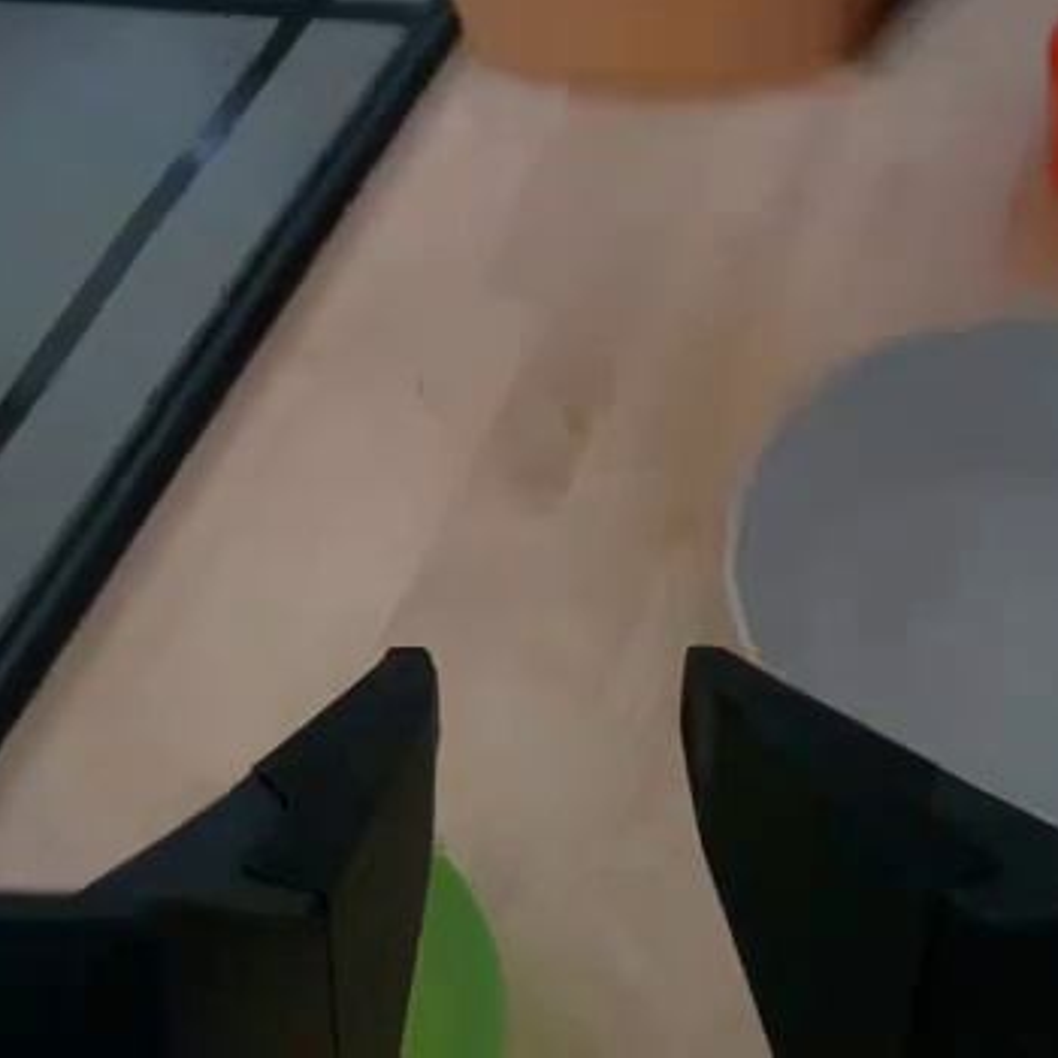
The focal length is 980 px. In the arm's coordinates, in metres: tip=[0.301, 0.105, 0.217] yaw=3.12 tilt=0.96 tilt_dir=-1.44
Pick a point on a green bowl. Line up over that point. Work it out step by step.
Green bowl: at (454, 1014)
Spot straight below the gripper: (676, 993)
Gap right in the picture ~ -0.066 m
Gap up in the picture ~ -0.003 m
Picture right, in the arm's axes = (cos(yaw), sin(yaw)) = (cos(3.12), sin(3.12)) = (-1.000, 0.022)
Picture up, in the arm's axes = (-sin(yaw), cos(yaw)) = (-0.022, -1.000)
Move = gap right * picture right + gap up * picture up = -0.066 * (-1.000, 0.022) + (-0.003) * (-0.022, -1.000) = (0.066, 0.002) m
New position = tip + move = (0.301, 0.105) + (0.066, 0.002) = (0.367, 0.107) m
Length of the move = sqrt(0.066**2 + 0.002**2) = 0.066 m
Lined up to begin with (within 0.02 m)? 0.066 >= 0.02, so no
